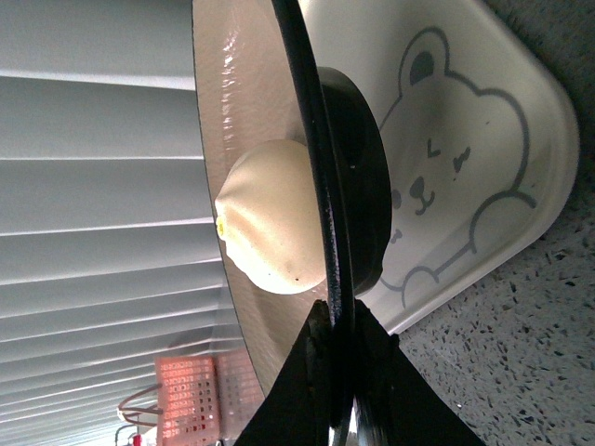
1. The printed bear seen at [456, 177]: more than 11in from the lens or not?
nope
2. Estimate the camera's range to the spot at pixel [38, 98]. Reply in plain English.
Along the camera's viewing axis, the spot at pixel [38, 98] is 38.6cm out.
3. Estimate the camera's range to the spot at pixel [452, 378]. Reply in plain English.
The camera is separated from the spot at pixel [452, 378] by 15.2cm.
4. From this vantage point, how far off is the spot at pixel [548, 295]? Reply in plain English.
The z-distance from the camera to the spot at pixel [548, 295] is 11.1cm.
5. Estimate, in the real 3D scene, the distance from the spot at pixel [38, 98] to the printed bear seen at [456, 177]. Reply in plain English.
As the crow flies, the spot at pixel [38, 98] to the printed bear seen at [456, 177] is 43.1cm.
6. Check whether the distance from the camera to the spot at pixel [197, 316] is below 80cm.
nope
